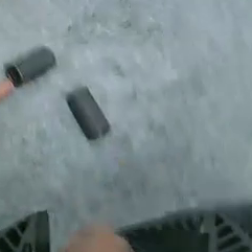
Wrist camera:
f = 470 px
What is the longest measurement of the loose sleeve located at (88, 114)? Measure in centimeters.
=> About 3.9 centimeters.
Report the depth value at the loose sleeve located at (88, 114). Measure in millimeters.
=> Maybe 326 millimeters.
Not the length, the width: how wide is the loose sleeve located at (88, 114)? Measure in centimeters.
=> Best guess: 1.8 centimeters.
